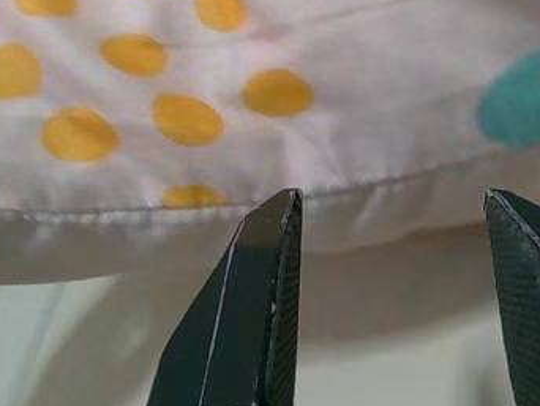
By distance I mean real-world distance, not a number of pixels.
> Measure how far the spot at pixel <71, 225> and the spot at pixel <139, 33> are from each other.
Around 5.3 centimetres
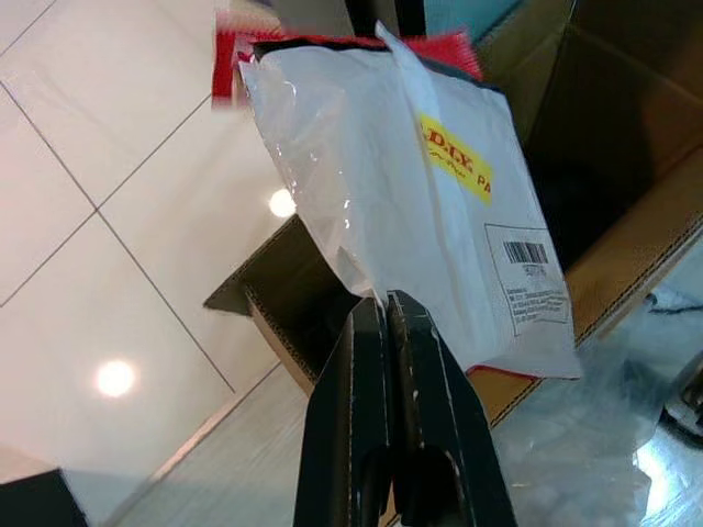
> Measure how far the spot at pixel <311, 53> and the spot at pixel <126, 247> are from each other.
Around 78.5 centimetres
